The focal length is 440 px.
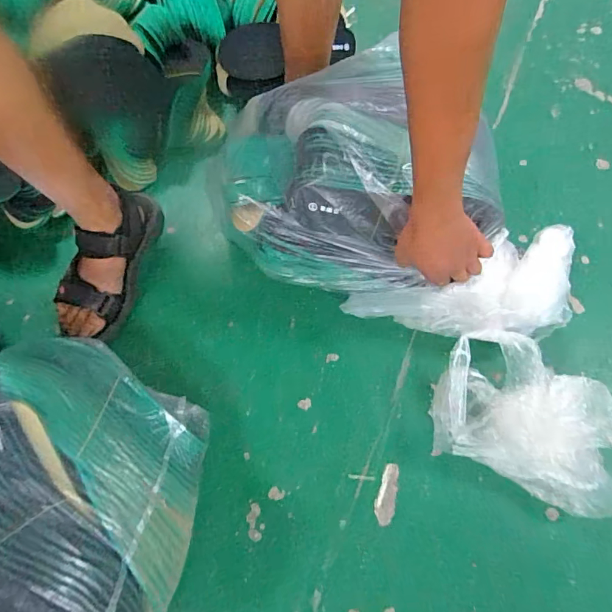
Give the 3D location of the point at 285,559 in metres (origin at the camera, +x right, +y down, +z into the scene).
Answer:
(-0.024, 0.312, 0.559)

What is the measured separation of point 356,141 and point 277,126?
0.113 metres

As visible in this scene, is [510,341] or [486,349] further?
[486,349]

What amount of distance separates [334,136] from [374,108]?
0.260 ft

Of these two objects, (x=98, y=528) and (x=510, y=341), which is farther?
(x=510, y=341)

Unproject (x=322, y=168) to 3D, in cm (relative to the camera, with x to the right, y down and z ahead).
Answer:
(1.9, -15.7, 48.8)

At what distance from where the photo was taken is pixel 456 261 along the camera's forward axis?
0.497m

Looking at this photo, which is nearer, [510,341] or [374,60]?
[510,341]

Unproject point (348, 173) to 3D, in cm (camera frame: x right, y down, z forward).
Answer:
(4.8, -15.0, 48.4)

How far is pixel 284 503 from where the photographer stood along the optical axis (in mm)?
583

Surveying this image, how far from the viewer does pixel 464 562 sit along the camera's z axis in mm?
550

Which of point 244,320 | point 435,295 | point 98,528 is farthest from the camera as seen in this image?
point 244,320

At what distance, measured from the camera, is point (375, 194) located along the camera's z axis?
488 millimetres

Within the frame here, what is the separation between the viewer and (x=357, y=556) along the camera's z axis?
55.4 centimetres

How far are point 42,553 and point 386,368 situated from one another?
44.0cm

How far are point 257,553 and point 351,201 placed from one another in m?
0.450

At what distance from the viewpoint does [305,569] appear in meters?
0.552

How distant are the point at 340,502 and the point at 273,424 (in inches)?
5.33

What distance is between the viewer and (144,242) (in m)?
0.730

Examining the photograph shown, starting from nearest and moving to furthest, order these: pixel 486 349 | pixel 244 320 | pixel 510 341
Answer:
pixel 510 341 < pixel 486 349 < pixel 244 320

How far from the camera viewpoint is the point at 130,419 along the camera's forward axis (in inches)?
20.55

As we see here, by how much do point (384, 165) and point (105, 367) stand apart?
1.376 feet

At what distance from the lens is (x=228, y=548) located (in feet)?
1.872
